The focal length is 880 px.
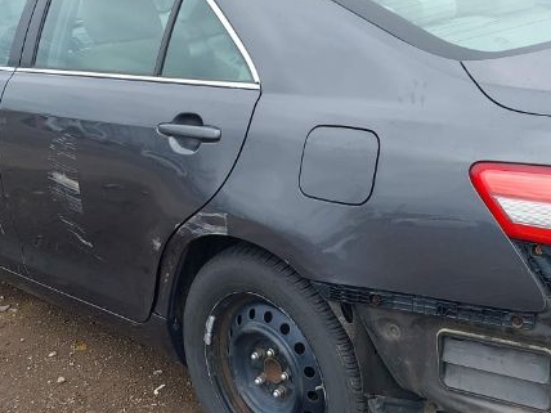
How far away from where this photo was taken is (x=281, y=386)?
2.67 m

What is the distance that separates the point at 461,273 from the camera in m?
2.03

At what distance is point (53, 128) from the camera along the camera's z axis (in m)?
3.11

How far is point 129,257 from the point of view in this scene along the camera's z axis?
293cm

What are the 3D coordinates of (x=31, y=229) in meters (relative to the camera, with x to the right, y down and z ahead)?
(-0.92, 0.09, 3.38)

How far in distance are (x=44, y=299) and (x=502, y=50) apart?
2124 mm

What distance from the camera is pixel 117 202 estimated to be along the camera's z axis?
289 cm

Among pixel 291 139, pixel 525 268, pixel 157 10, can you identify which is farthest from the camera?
pixel 157 10

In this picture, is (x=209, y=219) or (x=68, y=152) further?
(x=68, y=152)

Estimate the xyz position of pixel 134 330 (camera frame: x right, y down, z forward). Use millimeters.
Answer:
(-486, 426, 3093)

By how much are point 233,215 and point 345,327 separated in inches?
17.3

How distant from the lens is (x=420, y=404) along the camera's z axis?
2.36 meters

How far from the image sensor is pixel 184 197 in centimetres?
263

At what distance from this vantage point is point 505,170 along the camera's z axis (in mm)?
1965

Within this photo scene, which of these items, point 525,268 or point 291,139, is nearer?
point 525,268

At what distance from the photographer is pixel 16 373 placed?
3.75m

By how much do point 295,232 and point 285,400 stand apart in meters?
0.64

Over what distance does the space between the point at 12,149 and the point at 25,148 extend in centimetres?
9

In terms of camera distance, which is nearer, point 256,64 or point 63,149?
point 256,64

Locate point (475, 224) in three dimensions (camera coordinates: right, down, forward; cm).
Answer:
(46, 4, 200)

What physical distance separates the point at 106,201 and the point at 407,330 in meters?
1.20

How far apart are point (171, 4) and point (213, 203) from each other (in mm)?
749

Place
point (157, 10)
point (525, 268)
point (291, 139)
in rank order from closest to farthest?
point (525, 268)
point (291, 139)
point (157, 10)
